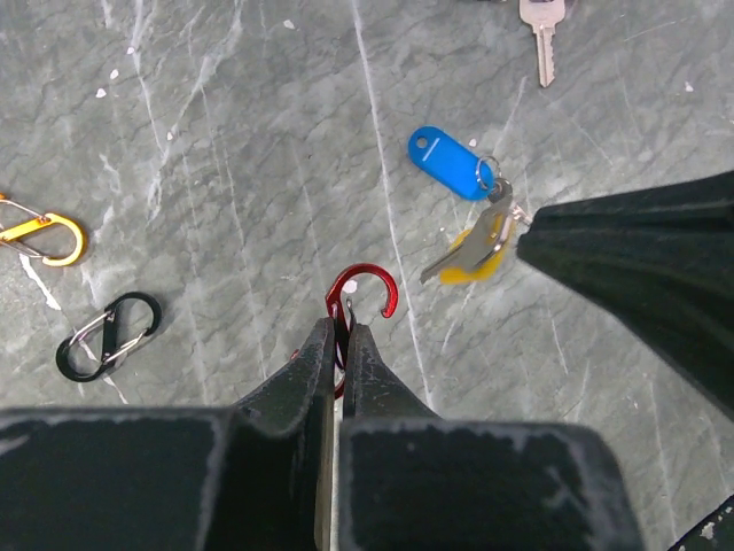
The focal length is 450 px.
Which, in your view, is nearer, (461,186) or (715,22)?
(461,186)

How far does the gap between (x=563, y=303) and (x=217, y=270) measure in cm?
17.9

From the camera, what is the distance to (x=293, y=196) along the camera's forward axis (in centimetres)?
21.8

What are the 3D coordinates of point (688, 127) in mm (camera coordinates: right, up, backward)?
(183, 85, -252)

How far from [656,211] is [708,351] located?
3.2cm

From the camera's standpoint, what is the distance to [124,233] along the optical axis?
206 mm

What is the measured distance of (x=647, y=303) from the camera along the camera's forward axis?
94 mm

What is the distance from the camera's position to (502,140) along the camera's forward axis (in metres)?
0.234

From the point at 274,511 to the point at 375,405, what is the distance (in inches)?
1.17

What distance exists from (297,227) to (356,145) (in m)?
0.050

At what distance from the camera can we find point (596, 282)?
0.101m

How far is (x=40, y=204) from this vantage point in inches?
7.89

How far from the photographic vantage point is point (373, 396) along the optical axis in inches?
3.35

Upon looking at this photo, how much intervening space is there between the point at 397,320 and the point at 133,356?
126 mm

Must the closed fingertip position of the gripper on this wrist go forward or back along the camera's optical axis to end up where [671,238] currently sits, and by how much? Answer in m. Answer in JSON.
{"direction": "back", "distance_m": 0.068}

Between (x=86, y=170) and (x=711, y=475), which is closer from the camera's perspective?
(x=86, y=170)

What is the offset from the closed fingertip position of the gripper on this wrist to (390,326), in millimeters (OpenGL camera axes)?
(11, -5, -76)

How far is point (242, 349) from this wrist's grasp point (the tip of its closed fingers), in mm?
90

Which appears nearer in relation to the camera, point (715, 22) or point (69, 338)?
point (69, 338)

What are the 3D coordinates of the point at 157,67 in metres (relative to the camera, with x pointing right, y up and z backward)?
(-0.097, 0.099, -0.208)

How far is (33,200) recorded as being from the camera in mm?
200

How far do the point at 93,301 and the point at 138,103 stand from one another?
0.307ft

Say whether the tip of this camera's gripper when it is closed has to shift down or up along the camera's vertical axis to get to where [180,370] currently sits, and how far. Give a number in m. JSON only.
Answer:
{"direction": "down", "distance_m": 0.024}

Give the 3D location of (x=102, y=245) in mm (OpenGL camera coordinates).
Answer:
(-121, 15, -205)

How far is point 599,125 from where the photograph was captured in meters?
0.243
